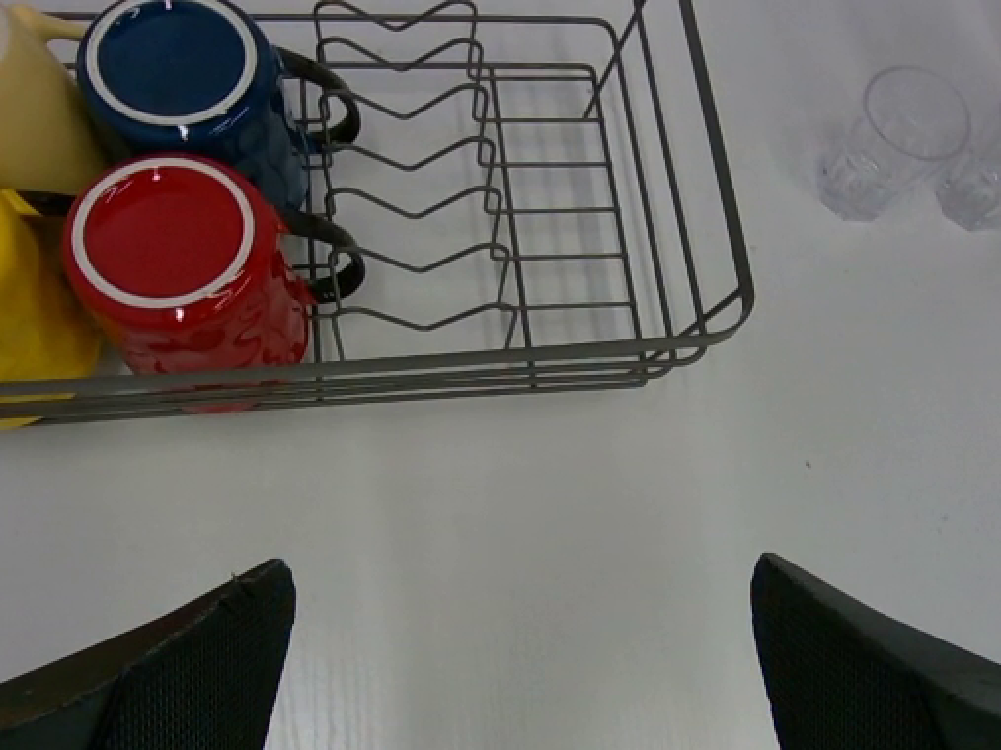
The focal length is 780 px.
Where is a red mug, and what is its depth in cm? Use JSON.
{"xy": [178, 265], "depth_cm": 30.2}
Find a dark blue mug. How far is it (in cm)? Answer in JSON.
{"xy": [178, 74], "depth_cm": 32.8}
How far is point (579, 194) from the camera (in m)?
0.461
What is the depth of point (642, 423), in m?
0.426
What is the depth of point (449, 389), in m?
0.416
